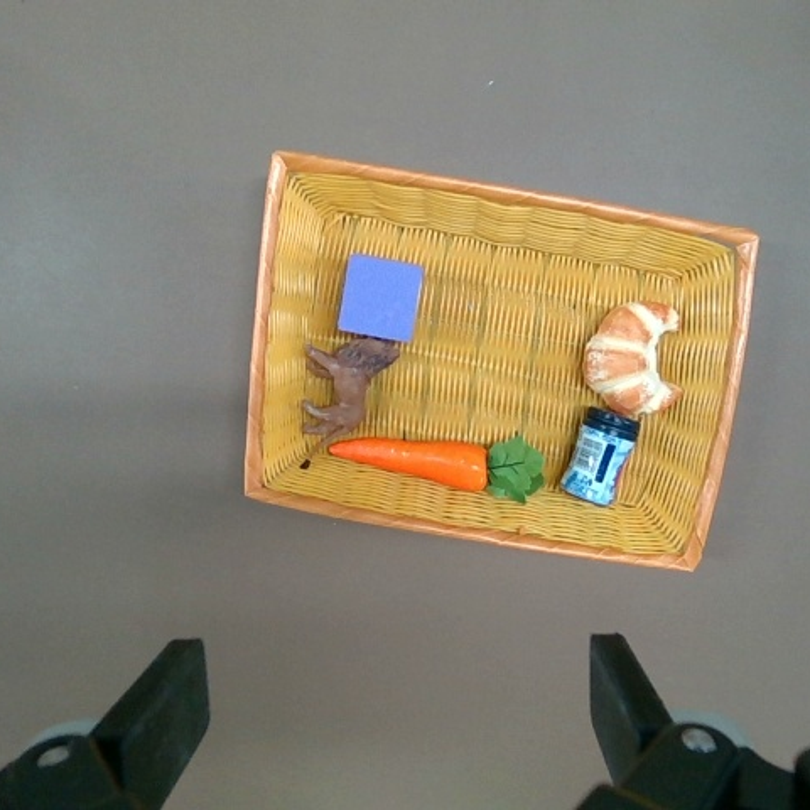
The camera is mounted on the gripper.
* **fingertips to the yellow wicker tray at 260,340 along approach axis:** 37.5 centimeters
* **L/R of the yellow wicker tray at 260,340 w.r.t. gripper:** left
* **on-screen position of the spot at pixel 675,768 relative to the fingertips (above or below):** below
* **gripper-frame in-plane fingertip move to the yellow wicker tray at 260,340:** left by 13.4 centimeters, up by 7.2 centimeters
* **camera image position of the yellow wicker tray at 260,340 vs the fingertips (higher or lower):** higher
